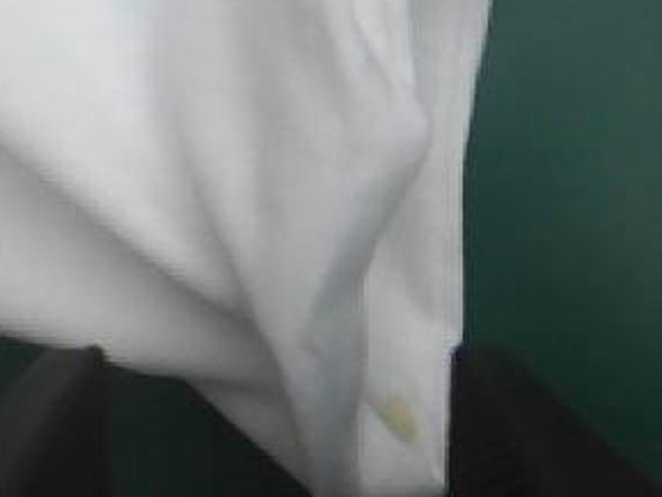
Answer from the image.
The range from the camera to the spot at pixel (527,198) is 6 inches.
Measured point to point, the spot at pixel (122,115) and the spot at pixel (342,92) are 2 inches apart.
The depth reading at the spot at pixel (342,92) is 5 inches.
